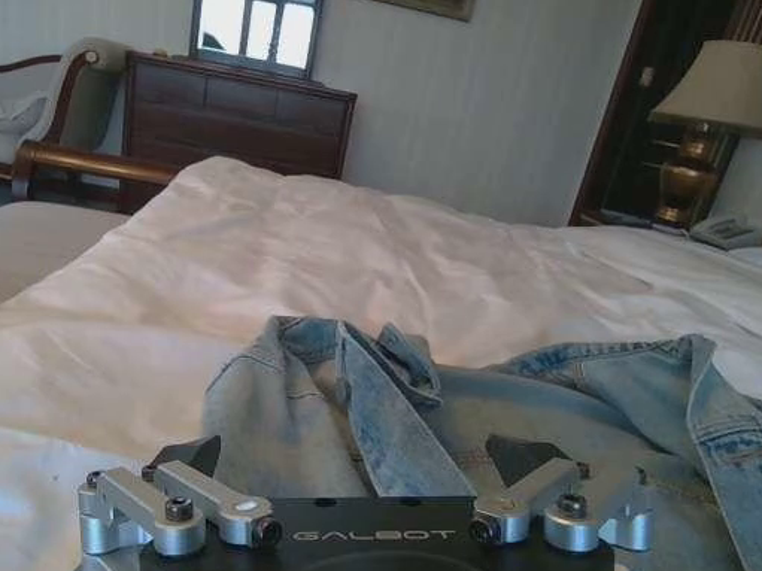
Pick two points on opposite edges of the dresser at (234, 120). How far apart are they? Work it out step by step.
True size: about 114.6 cm
Edge pixels: (126, 106), (348, 136)
Size in the image = sqrt((348 - 126)^2 + (136 - 106)^2) = 224 px
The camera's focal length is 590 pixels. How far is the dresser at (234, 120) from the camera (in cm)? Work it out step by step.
Depth = focal length * true size / size in the image = 590 * 114.6 / 224 = 301.8 cm
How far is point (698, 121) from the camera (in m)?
2.33
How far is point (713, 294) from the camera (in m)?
1.09
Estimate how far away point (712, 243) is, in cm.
219.5
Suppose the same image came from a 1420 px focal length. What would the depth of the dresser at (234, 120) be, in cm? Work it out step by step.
Depth = focal length * true size / size in the image = 1420 * 114.6 / 224 = 726.5 cm
